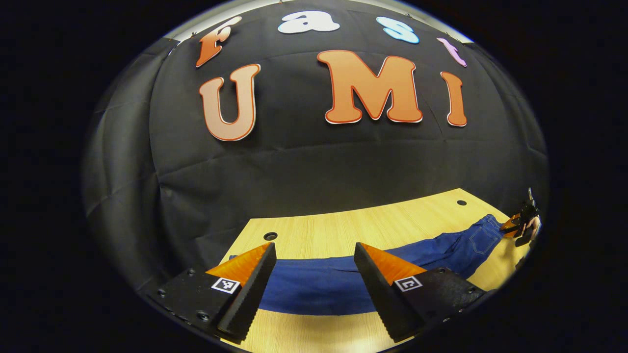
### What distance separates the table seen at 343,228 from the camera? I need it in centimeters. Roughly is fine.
55 centimeters

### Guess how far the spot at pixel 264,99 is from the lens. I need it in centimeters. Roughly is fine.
45 centimeters

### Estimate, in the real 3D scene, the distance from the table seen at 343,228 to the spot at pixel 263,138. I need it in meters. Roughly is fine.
0.47 meters

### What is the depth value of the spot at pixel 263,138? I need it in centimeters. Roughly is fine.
52 centimeters

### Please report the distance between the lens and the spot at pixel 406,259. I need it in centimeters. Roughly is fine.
30 centimeters

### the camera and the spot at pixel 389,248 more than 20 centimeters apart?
yes

